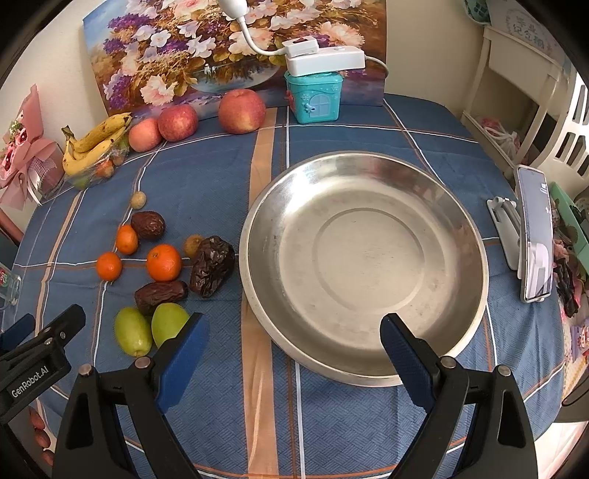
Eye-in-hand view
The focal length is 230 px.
Seen from the camera, the surface at (x=360, y=221) lies at a depth of 22.5 cm.
Between the surface at (x=340, y=266) and the surface at (x=240, y=302), the distance is 9.6 cm.
The surface at (x=257, y=127) lies at roughly 30.9 cm from the camera.
From where the picture was taken, the surface at (x=340, y=266) is about 20.4 cm away.
From where the picture was taken, the surface at (x=240, y=302) is about 19.3 cm away.
Between the surface at (x=273, y=66) and the surface at (x=415, y=419), the one lying at greater depth is the surface at (x=273, y=66).
Measured in 3D, the distance from the surface at (x=415, y=419) to the surface at (x=257, y=127) is 41.1 cm.
